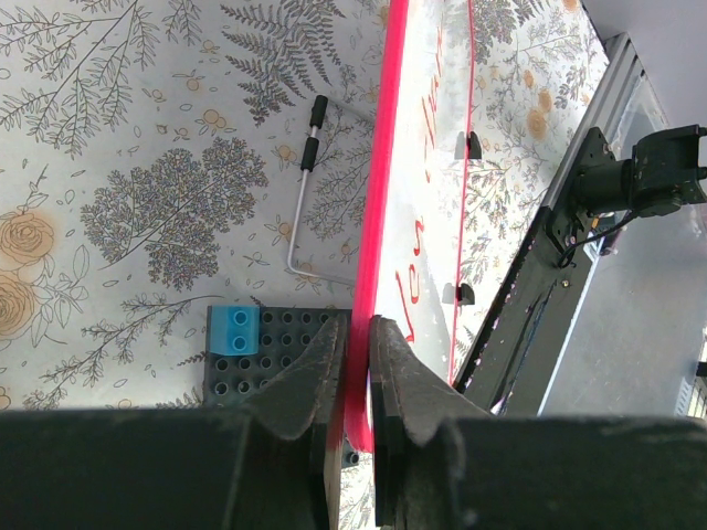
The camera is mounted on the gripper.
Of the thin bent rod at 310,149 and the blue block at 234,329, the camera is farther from the thin bent rod.
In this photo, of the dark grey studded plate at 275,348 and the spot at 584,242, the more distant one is the spot at 584,242.
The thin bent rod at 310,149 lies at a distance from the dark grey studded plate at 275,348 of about 0.158 m.
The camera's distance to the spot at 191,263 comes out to 0.328 m.
